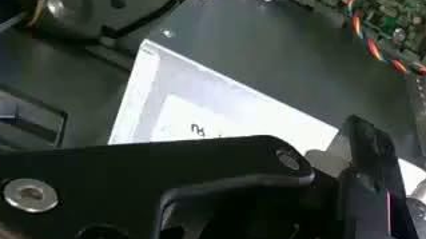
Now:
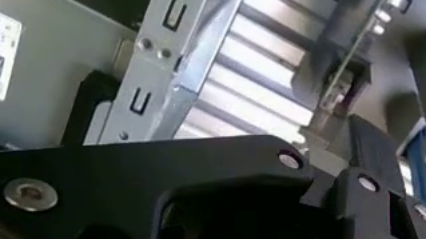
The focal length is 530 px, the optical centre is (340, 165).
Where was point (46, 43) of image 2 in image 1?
hidden
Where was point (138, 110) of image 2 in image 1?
out of view
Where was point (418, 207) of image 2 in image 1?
on the gripper
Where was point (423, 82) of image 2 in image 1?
out of view
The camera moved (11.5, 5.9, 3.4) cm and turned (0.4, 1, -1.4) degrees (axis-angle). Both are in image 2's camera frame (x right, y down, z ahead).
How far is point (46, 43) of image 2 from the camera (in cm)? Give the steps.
Match in image 1: hidden, so can't triangulate
Depth ≈ 20.2 cm
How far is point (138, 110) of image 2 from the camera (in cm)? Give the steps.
Match in image 1: out of view, so can't triangulate
Depth ≈ 20.0 cm
